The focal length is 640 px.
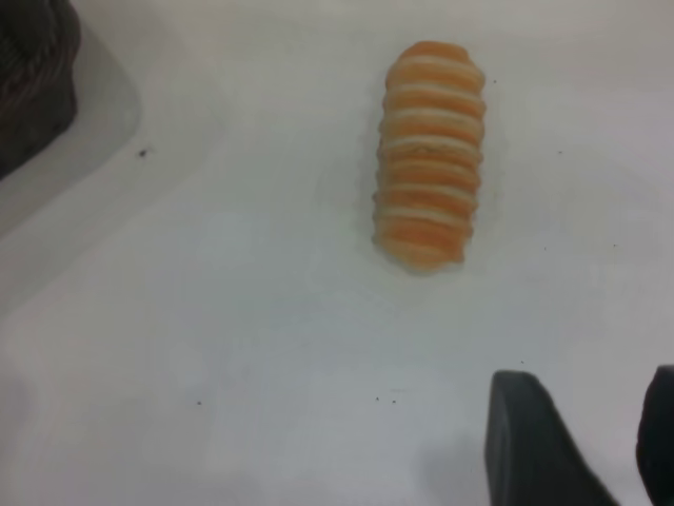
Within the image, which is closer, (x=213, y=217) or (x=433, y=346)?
(x=433, y=346)

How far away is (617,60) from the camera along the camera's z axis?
429 millimetres

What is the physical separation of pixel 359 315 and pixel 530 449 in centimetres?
29.5

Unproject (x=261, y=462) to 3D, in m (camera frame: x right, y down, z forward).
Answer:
(-0.040, 0.117, 0.369)

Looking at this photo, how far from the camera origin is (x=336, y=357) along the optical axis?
38.4cm

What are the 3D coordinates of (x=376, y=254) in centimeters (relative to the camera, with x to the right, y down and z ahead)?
(2.8, -0.2, 40.1)

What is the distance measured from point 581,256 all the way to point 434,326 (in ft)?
0.33

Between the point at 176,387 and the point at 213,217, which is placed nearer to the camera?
the point at 176,387

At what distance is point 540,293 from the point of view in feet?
1.27

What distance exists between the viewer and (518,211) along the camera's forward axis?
40.3 centimetres

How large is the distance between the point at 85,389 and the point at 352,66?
0.892 feet

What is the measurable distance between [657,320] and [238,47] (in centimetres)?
32.5

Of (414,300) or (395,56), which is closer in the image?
(414,300)

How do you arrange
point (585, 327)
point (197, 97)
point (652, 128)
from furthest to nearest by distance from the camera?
1. point (197, 97)
2. point (652, 128)
3. point (585, 327)

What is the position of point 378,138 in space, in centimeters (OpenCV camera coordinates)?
(3.1, -8.0, 42.5)

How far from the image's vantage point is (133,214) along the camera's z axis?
42.3cm

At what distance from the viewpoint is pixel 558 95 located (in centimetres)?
42.4

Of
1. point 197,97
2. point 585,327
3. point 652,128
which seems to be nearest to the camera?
point 585,327

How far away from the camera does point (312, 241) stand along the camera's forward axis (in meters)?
0.41

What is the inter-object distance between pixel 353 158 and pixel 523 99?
0.391 feet

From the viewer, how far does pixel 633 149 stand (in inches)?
16.11

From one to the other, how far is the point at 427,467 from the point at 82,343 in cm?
22.0

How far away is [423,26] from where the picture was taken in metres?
0.45
